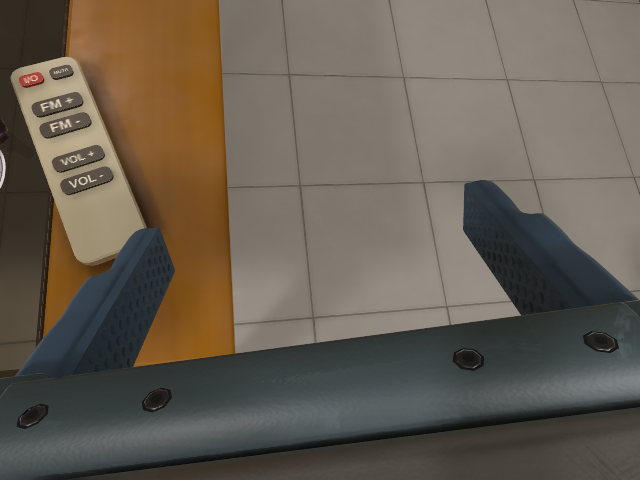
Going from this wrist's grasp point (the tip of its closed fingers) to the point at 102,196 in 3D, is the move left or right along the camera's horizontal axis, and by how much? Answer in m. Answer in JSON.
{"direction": "left", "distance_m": 0.114}

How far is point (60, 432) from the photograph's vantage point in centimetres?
6.8

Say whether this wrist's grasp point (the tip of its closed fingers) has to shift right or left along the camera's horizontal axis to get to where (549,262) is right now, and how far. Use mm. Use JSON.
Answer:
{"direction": "right", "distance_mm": 59}

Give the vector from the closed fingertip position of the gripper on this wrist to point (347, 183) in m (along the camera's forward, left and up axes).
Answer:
(0.968, -0.073, 0.141)

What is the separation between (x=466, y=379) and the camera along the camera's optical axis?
66 mm

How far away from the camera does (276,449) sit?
0.06 meters

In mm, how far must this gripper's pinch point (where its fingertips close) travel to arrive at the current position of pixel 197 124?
146

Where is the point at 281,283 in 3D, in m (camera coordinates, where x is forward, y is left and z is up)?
(1.023, 0.090, -0.101)

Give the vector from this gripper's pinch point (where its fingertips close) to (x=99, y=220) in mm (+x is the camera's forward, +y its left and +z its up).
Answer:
(66, 113, 6)

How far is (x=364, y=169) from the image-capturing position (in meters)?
1.15

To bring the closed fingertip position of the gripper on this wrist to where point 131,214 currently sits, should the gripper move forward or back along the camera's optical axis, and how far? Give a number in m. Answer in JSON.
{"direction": "forward", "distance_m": 0.070}

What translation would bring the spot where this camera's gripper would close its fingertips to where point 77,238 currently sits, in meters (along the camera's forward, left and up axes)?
(0.061, 0.122, -0.004)

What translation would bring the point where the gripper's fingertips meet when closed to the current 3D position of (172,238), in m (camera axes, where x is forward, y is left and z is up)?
(0.083, 0.081, -0.004)

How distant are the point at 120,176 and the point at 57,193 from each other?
1.26 inches

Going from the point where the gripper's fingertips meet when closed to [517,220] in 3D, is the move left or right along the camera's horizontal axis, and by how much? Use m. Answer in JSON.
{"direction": "right", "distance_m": 0.060}

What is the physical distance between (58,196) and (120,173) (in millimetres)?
33

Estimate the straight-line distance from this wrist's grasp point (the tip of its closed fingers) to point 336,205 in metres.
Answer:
0.95

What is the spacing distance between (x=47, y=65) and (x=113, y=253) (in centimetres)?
12.1

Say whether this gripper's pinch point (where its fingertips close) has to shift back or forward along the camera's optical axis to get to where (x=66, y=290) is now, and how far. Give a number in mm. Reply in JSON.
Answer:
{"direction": "forward", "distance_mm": 65}

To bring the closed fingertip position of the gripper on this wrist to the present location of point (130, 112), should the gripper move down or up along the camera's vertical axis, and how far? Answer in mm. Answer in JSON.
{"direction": "up", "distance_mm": 73}
